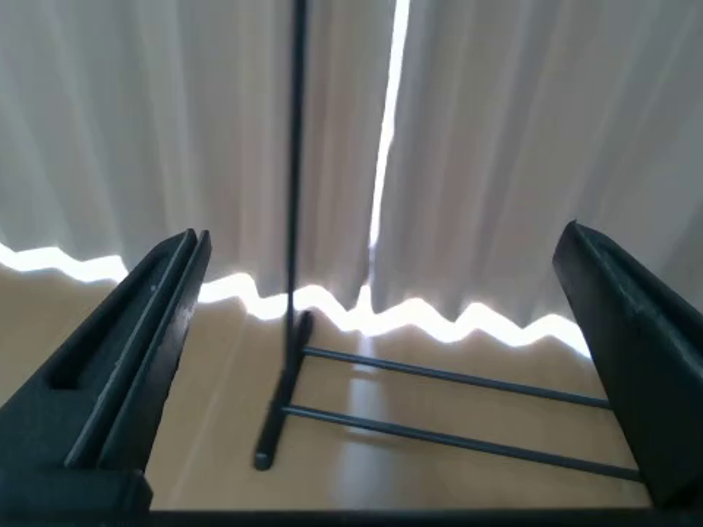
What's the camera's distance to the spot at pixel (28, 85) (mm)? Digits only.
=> 1026
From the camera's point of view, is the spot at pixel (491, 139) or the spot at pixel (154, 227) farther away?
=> spot at pixel (154, 227)
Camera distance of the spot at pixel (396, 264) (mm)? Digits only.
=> 1200
